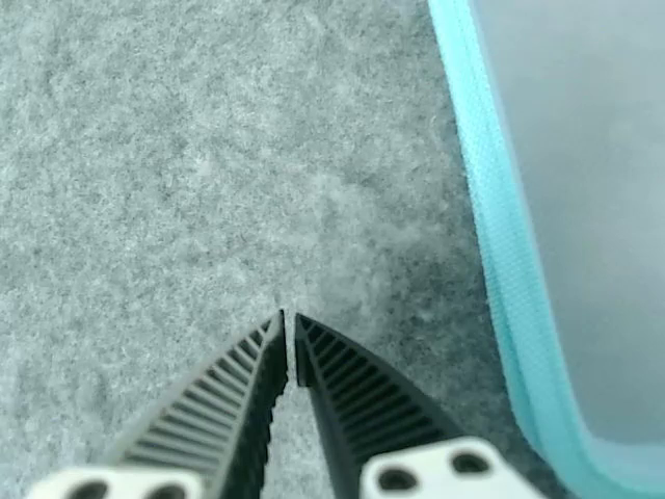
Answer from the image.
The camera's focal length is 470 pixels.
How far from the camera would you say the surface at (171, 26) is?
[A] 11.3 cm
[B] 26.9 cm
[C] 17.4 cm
[C]
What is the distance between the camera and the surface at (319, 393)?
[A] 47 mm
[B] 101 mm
[B]
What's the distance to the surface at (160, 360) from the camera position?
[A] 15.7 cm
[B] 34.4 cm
[A]
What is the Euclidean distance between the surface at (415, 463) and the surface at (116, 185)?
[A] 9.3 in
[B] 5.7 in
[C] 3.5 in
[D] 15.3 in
[B]
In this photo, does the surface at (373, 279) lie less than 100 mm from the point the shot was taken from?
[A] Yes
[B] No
[B]
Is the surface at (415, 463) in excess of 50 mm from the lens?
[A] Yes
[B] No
[A]
